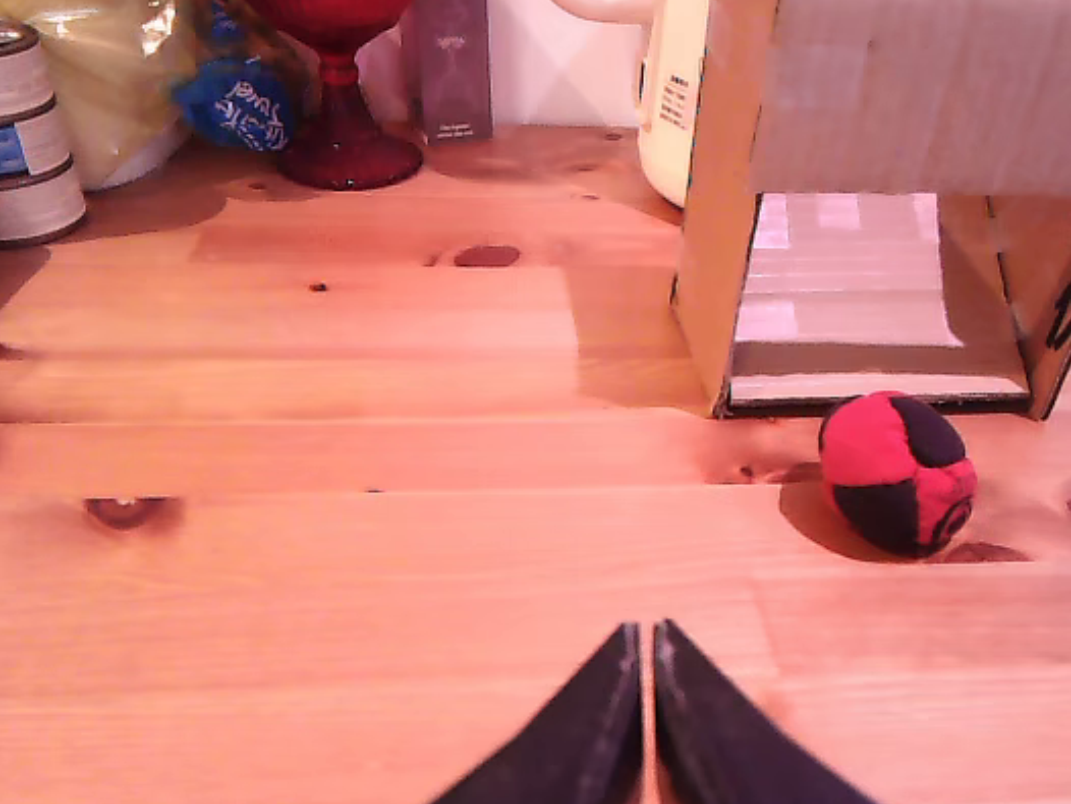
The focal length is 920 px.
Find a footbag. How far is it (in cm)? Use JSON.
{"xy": [898, 471], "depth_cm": 32.0}
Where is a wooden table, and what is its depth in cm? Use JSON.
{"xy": [359, 562], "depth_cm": 32.0}
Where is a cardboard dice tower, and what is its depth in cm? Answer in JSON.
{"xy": [927, 153], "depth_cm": 33.0}
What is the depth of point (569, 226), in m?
0.543
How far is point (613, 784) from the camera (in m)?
0.091
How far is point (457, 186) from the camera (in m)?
0.584
